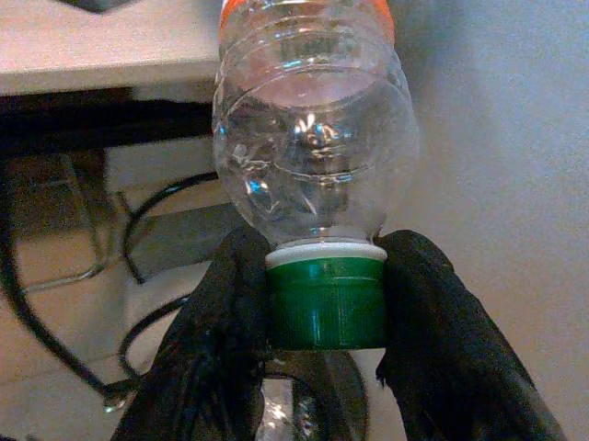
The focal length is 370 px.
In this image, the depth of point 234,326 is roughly 64 millimeters.
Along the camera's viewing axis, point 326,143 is 95 millimeters out.
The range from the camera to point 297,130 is 97 millimeters.
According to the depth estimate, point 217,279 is 72 millimeters from the camera.
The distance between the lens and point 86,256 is 900 millimeters.
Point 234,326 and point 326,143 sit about 52 millimeters from each other.
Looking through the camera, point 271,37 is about 106 millimeters away.
